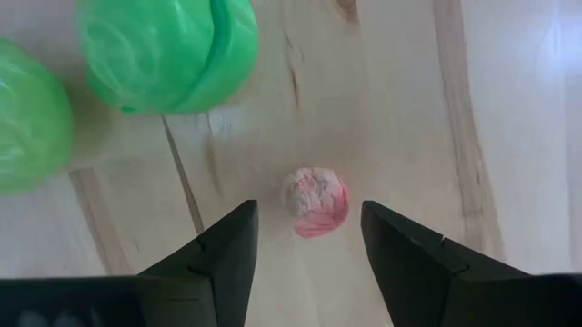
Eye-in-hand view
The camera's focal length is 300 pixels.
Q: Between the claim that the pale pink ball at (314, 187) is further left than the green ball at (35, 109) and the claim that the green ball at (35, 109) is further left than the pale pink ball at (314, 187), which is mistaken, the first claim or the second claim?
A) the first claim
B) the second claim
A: A) the first claim
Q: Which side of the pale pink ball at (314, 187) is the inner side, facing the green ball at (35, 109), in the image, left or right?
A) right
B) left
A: B) left
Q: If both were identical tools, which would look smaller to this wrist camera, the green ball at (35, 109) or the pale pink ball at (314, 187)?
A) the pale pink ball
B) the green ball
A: A) the pale pink ball
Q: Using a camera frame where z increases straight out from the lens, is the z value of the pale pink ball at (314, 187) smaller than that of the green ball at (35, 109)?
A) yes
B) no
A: B) no
